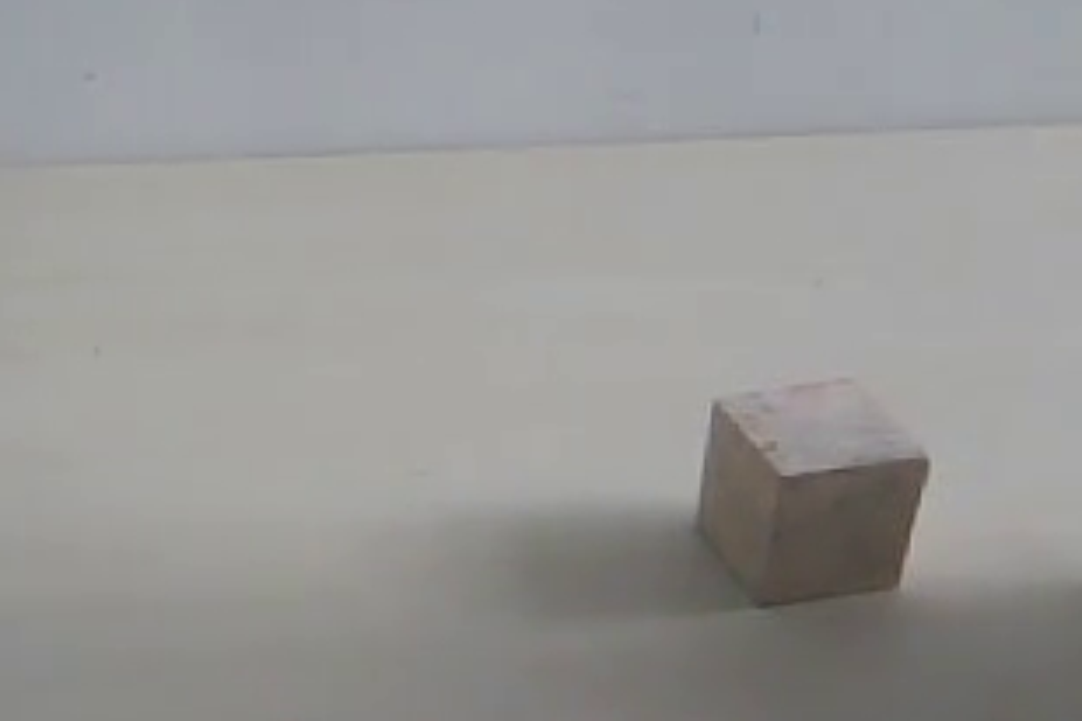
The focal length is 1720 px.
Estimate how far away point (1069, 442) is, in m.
0.497
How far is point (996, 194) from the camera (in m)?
0.633
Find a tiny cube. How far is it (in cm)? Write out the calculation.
Pixel: (814, 481)
Endpoints: (698, 493), (922, 493)
Span in pixels = 922 - 698 = 224 px
Physical span: about 5.5 cm
Depth = focal length * physical span / span in pixels = 1720 * 5.5 / 224 = 42.2 cm
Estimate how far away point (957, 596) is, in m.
0.440
